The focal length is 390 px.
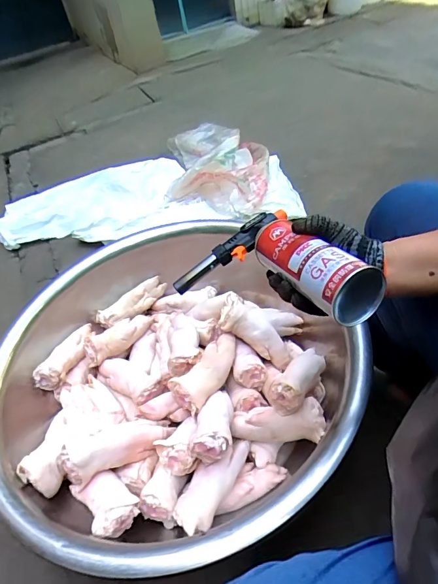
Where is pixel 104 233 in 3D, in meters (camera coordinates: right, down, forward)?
(-0.409, -0.209, 1.376)

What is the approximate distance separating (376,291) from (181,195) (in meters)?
1.211

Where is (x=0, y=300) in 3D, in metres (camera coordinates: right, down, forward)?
(-0.705, 0.029, 1.248)

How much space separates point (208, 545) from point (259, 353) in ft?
1.211

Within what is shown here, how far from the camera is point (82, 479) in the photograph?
610mm

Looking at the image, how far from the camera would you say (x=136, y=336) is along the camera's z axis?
3.013 ft

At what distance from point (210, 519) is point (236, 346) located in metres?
0.313

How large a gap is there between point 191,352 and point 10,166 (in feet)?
6.446

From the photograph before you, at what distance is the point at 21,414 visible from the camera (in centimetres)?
83.6

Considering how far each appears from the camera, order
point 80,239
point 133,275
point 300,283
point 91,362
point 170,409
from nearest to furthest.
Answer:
point 300,283
point 170,409
point 91,362
point 133,275
point 80,239

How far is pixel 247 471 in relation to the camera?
686mm

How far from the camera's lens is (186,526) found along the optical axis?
58.2cm

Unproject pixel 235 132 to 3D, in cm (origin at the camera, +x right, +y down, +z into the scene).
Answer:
(7.8, -74.3, 180.1)

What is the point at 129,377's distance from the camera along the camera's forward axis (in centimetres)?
79.7

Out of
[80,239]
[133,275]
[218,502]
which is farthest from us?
[80,239]

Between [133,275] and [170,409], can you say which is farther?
[133,275]

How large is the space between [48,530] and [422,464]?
1.638ft

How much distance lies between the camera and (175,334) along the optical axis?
0.813 metres

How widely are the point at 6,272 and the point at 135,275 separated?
2.049 feet

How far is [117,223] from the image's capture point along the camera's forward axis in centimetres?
140.6

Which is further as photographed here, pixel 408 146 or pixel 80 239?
pixel 408 146

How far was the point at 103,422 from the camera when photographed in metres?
0.690

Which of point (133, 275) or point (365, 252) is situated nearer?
point (365, 252)
